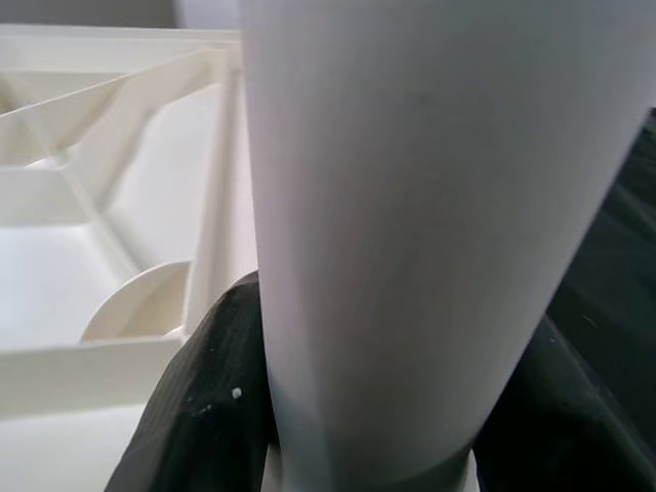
1. hey which is further back, point [470, 85] or point [274, 412]
point [274, 412]
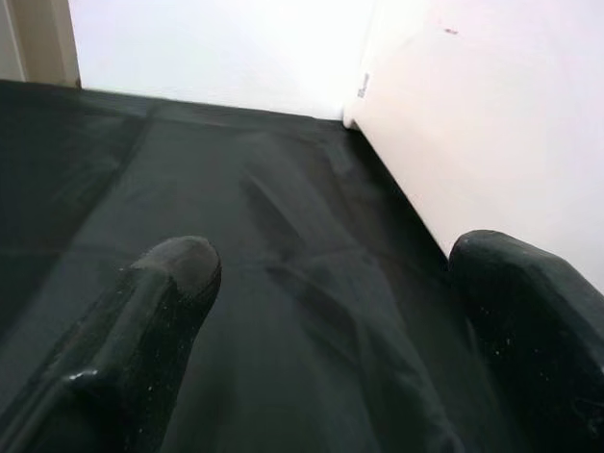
2. hey which is further back, point [424, 364] or point [259, 192]
point [259, 192]
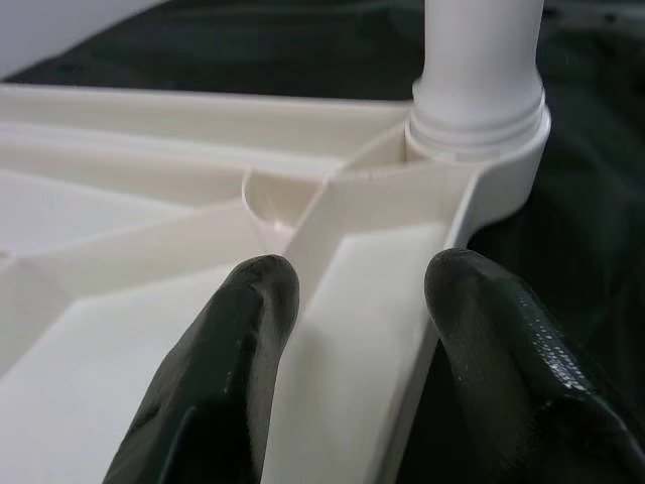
3. hey which is further back, the rim wall at [344, 242] or point [506, 354]
rim wall at [344, 242]
